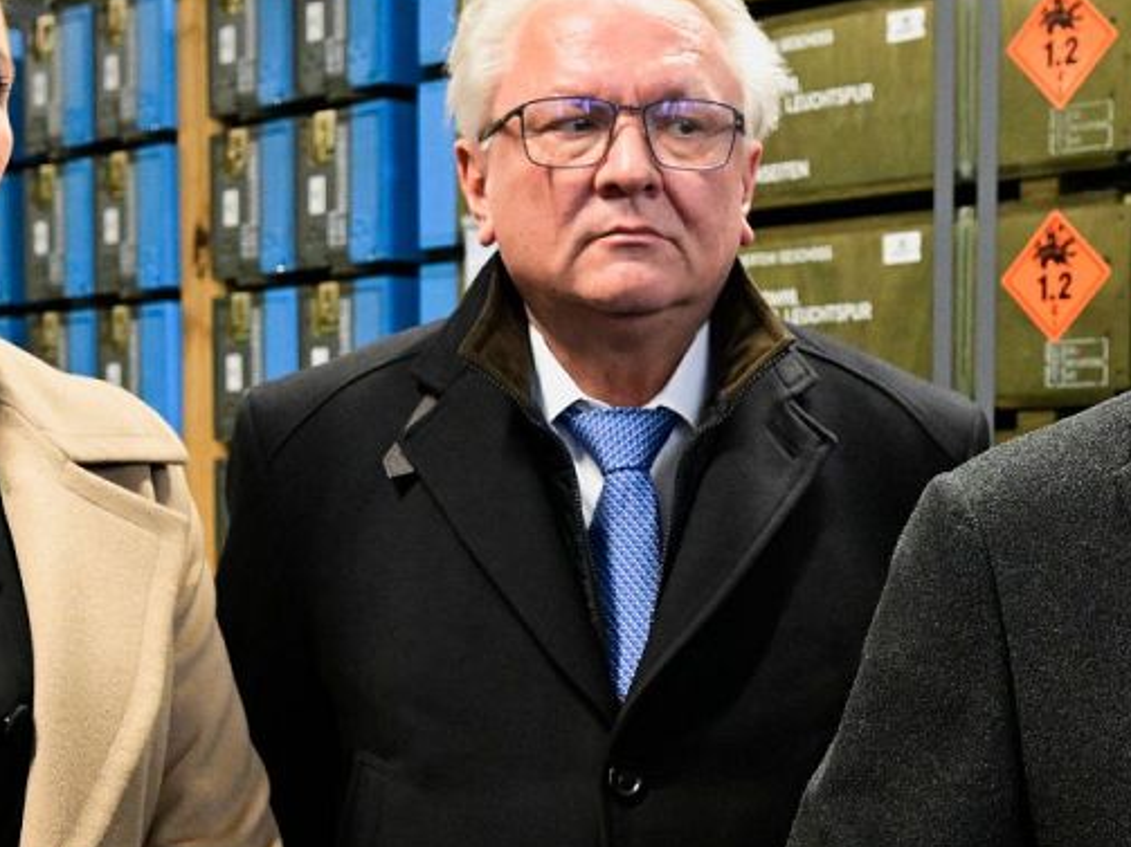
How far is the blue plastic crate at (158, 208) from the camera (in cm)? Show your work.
Edges: (153, 143), (158, 292)
Physical span ~ 36.4 cm
Span in the image = sqrt((158 - 153)**2 + (292 - 143)**2) = 149 px
Focal length ~ 2200 px
Distance from the camera = focal length * physical span / span in the image = 2200 * 36.4 / 149 = 537.4 cm
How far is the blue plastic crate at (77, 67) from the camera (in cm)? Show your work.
Edges: (77, 2), (77, 148)
Physical span ~ 37.5 cm
Span in the image = 148 - 2 = 146 px
Distance from the camera = focal length * physical span / span in the image = 2200 * 37.5 / 146 = 565.1 cm
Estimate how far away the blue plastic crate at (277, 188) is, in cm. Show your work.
Edges: (275, 119), (274, 276)
Physical span ~ 35.4 cm
Span in the image = sqrt((275 - 274)**2 + (276 - 119)**2) = 157 px
Distance from the camera = focal length * physical span / span in the image = 2200 * 35.4 / 157 = 496.1 cm
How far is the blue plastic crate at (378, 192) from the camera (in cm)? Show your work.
Edges: (380, 98), (383, 262)
Physical span ~ 35.1 cm
Span in the image = sqrt((383 - 380)**2 + (262 - 98)**2) = 164 px
Distance from the camera = focal length * physical span / span in the image = 2200 * 35.1 / 164 = 470.9 cm
